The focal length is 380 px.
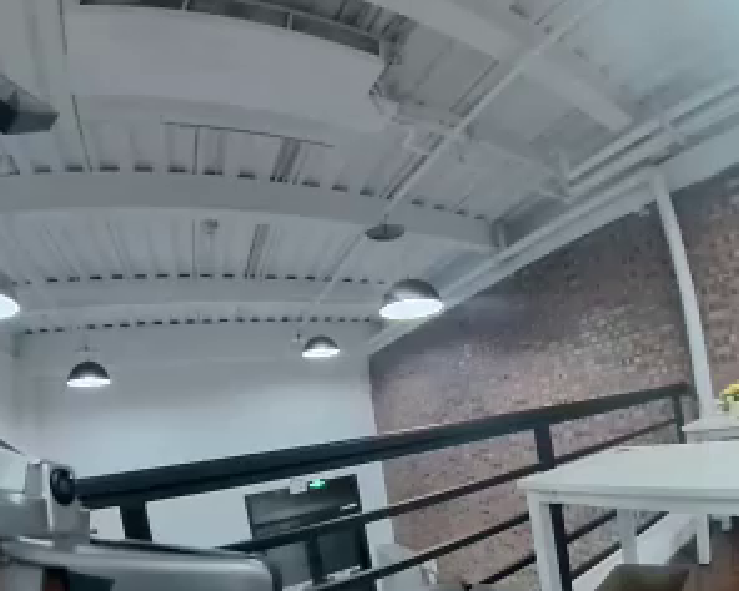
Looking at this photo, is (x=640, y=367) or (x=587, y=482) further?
(x=640, y=367)

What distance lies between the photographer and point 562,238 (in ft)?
8.62

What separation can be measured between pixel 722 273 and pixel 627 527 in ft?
5.13

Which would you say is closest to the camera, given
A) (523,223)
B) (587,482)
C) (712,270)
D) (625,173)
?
(587,482)

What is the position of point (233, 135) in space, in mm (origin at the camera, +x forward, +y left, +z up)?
(2254, 789, 926)

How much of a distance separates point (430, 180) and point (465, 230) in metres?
0.60

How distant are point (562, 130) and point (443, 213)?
3.707 ft

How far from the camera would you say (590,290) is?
2.41m

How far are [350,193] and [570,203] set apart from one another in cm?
157.2

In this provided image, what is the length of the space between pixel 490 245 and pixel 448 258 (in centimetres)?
66.6

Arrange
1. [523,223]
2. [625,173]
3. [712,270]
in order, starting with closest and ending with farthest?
[712,270] < [625,173] < [523,223]

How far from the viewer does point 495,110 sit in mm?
2118

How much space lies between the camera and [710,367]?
5.138 feet

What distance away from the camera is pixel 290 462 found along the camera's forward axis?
957mm

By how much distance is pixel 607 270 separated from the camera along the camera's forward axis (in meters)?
2.29

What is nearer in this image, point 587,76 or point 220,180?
point 587,76

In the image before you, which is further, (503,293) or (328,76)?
(503,293)

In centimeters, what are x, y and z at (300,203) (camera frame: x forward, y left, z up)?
(273.5, 47.1, 63.2)

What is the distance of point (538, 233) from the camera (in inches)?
106.38

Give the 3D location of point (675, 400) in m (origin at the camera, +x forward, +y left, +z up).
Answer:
(1.635, -1.721, -0.508)

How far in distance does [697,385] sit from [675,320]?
1.459 feet

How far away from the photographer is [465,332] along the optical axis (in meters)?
3.63

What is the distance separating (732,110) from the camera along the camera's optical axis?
1399mm
